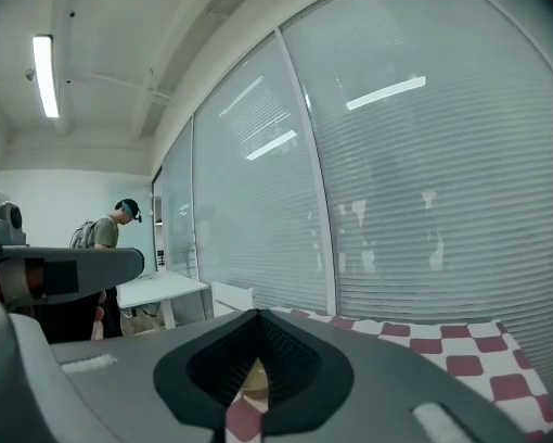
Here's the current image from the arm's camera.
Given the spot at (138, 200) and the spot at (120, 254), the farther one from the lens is the spot at (138, 200).
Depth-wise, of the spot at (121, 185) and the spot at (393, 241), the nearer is the spot at (393, 241).
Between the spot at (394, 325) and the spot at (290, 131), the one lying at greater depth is the spot at (290, 131).
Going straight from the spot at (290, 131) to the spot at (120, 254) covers 72.8 centimetres.
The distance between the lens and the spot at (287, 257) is 67.4 centimetres.
